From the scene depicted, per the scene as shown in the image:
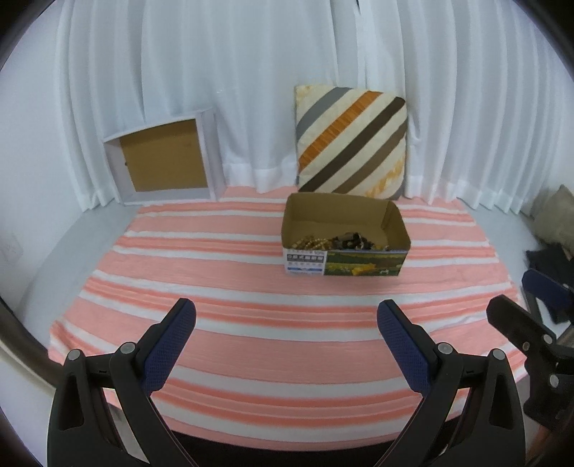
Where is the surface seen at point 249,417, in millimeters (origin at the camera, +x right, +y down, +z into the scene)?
(-56, 283, 259)

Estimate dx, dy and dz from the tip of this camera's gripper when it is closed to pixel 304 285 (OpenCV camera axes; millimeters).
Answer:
(41, 70, 336)

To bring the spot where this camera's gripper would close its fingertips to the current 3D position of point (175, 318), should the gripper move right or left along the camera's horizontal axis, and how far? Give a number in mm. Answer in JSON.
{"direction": "left", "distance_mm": 48}

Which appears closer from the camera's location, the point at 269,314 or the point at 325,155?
the point at 269,314

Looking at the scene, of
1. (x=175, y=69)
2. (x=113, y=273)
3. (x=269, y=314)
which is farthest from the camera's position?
(x=175, y=69)

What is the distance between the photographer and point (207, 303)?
0.430 meters

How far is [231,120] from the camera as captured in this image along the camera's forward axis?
65.1 cm

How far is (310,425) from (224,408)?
0.460 ft

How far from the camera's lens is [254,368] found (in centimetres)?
32.8

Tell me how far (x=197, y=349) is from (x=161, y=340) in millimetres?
344

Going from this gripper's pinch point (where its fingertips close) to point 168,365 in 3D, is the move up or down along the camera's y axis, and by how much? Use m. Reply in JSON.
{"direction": "down", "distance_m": 0.018}

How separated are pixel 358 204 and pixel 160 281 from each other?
55.0 cm

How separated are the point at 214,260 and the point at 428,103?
0.823m

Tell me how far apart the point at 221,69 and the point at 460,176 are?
0.975 m

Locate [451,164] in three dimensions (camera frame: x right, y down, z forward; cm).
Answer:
(64.0, -27.7, 63.7)

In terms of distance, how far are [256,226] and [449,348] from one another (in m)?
0.587

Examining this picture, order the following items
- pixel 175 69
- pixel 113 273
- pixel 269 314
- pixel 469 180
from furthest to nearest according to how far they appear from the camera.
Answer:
pixel 469 180, pixel 175 69, pixel 113 273, pixel 269 314

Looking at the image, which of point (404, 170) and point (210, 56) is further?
point (404, 170)

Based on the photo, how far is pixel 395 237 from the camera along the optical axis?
521 mm

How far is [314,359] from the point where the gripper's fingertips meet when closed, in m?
0.279

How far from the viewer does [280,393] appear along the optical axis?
293mm

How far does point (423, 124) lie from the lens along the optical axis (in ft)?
1.879

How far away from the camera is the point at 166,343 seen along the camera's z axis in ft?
0.240

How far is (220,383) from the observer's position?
30.3cm

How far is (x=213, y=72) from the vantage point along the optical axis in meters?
0.536

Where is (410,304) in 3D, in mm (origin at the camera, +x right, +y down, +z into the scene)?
(275, 146, 411)
